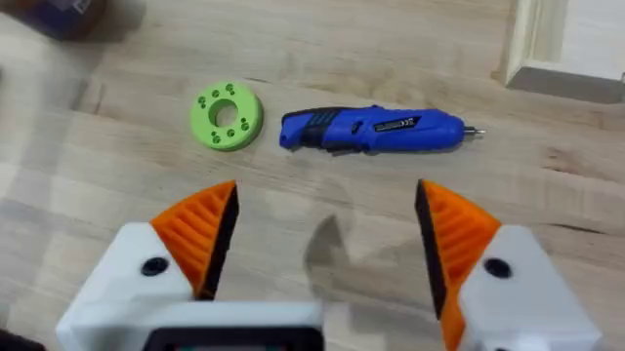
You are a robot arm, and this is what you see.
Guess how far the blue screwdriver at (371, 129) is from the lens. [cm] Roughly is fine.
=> 39 cm
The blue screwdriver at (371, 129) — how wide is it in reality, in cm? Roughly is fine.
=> 5 cm
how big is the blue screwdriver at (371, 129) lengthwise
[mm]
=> 220 mm
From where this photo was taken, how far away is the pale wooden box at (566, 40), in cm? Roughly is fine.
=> 37 cm
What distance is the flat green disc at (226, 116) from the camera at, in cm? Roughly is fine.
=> 46 cm
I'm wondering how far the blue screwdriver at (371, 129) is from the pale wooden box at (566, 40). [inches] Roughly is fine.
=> 9 in
